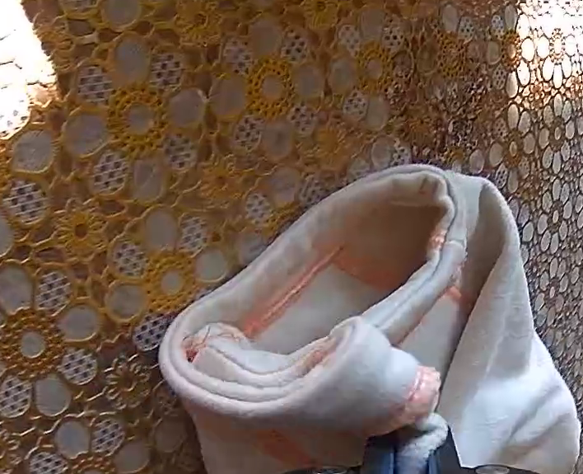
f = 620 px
between pixel (313, 389) and pixel (97, 212) which is further from camera pixel (97, 212)
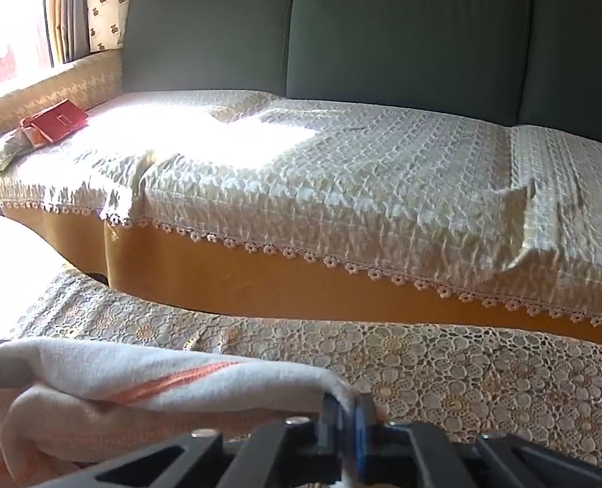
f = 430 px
between pixel (417, 432) and pixel (243, 44) which is further from camera pixel (243, 44)
